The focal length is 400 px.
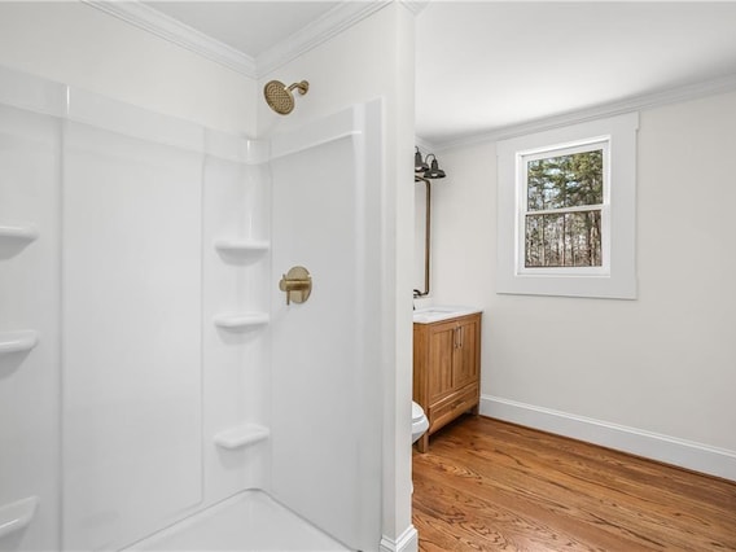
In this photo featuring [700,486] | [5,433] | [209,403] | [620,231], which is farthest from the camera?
[620,231]

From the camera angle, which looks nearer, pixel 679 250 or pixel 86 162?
pixel 86 162

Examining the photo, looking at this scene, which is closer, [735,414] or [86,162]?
[86,162]

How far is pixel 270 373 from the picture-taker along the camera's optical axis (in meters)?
1.98

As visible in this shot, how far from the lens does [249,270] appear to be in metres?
1.98

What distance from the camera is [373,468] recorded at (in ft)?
5.10

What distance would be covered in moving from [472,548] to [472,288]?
199cm

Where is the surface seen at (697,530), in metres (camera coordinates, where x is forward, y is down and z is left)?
(1.91, 1.17, -1.51)

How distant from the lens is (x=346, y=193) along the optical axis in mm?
1627

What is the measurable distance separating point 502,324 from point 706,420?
130cm

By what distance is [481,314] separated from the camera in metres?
3.31

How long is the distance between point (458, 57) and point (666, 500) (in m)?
2.53

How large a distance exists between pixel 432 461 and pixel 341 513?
1029 mm

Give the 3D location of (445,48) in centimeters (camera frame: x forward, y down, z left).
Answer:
(200, -112, -38)

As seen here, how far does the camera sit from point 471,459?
2.56 metres

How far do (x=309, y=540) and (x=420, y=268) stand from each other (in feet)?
7.56

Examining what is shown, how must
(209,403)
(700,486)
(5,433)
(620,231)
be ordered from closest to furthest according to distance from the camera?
1. (5,433)
2. (209,403)
3. (700,486)
4. (620,231)

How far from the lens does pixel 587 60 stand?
6.98 ft

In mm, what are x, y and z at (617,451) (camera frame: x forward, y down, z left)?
(2710, 1151, -1630)

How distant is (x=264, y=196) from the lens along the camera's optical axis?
78.2 inches

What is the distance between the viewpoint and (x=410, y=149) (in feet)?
5.17

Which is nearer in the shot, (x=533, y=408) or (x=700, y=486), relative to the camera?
(x=700, y=486)

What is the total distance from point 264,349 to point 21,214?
111 centimetres
